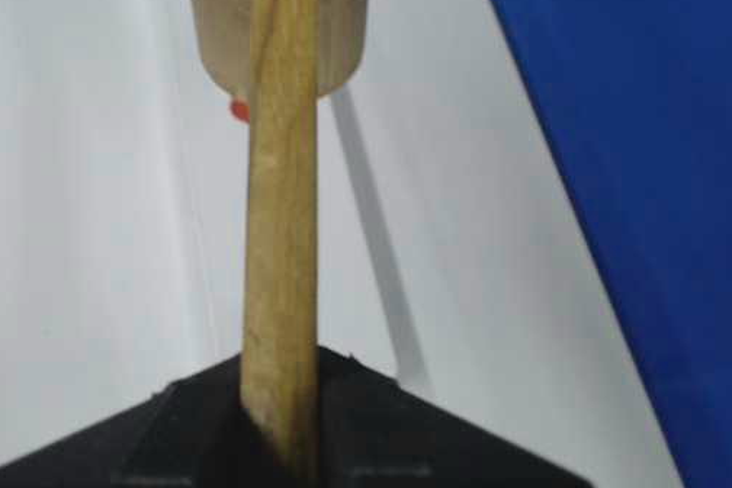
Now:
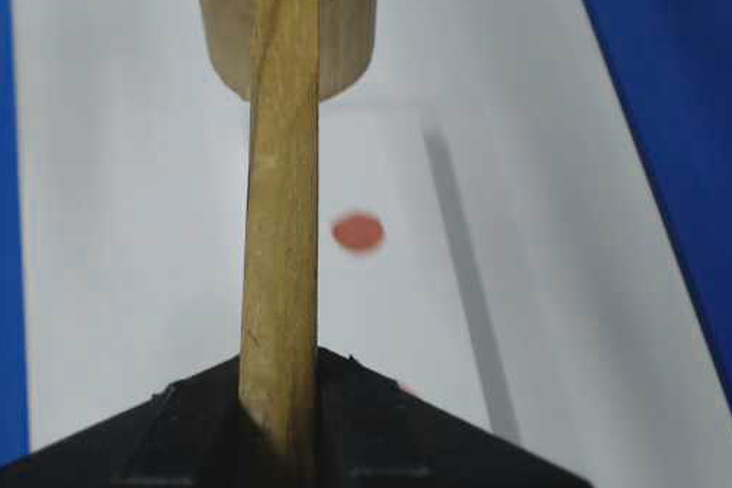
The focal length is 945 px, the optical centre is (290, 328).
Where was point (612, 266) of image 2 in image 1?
[442, 22]
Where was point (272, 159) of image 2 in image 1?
moved
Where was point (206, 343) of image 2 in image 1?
[101, 77]
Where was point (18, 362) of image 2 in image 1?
out of view
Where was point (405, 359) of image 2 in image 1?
hidden
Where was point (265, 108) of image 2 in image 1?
moved
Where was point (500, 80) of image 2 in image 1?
out of view
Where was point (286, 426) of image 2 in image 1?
moved
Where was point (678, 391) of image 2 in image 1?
[496, 108]
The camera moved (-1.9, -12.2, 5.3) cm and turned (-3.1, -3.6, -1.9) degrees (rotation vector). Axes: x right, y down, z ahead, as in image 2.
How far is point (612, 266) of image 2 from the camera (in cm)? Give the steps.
In image 1: (442, 22)
Lens distortion: small
Corrected for the turn = (442, 22) rotated by (3.1, 3.6, 1.9) degrees = (519, -33)
Shift in y = -33 - 266 = -299 px
Pixels from centre = -33 - 328 = -361 px
Depth = (focal length * move down - pixels from centre * move ahead) / shift = (945 * (-12.2) - (-361) * 5.3) / (-299) = (-11529 - (-1913.3)) / (-299) = -9615.7 / (-299) = 32.2 cm
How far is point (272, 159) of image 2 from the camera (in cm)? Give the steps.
In image 1: it moved, so can't triangulate
Depth ~ 13.3 cm
